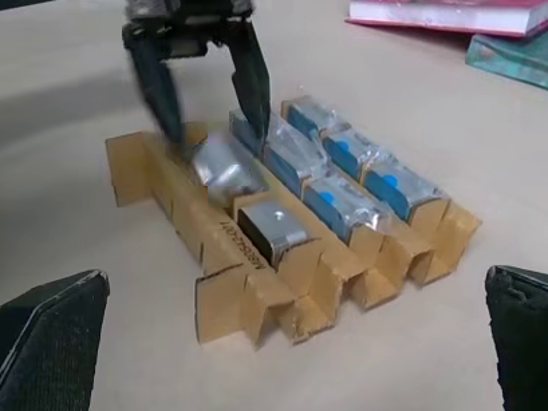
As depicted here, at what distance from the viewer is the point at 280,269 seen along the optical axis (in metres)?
0.275

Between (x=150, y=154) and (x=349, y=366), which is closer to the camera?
(x=349, y=366)

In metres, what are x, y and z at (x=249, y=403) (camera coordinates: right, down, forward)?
(-0.012, 0.094, 0.245)

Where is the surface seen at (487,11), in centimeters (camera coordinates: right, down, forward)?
(22.0, -20.1, 57.9)

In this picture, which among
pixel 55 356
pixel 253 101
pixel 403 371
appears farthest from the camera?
pixel 253 101

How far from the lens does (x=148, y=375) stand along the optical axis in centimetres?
25.4

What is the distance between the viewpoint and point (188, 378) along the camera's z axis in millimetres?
255

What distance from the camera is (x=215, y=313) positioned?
26.8 centimetres

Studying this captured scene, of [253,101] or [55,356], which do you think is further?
[253,101]

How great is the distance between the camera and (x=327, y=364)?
26.8 cm

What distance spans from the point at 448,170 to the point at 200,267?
0.218m

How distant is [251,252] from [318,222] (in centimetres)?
4.5

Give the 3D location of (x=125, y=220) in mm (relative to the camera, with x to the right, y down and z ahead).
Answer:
(-100, 10, 353)

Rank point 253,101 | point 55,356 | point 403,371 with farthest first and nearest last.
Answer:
point 253,101 → point 403,371 → point 55,356

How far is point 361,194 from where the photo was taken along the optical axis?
307 millimetres

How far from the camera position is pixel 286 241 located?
277 mm

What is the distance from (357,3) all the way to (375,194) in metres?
0.414

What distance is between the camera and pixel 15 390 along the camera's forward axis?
62mm

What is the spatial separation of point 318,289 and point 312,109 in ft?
0.519

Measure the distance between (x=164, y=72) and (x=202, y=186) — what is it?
0.072 metres

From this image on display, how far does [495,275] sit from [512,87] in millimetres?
523

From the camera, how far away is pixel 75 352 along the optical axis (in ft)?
0.267

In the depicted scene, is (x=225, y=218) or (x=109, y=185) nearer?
(x=225, y=218)
